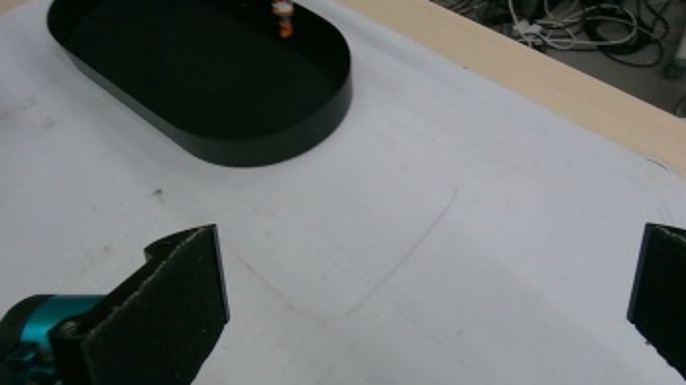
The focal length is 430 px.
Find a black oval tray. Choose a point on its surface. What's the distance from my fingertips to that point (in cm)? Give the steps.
Where the fingertips would meet: pixel (414, 248), depth ≈ 11.2 cm
Black oval tray: pixel (240, 91), depth ≈ 34.7 cm
Ahead = object depth - fingertip depth = 34.7 - 11.2 = 23.5 cm
Right of the fingertips ≈ -12.3 cm
Down from the fingertips ≈ -11.4 cm
Total distance = √(ahead² + right² + down²) = √(23.5² + (-12.3)² + (-11.4)²) = 28.9 cm
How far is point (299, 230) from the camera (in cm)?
28.0
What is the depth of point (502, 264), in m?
0.27
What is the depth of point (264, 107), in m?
0.34
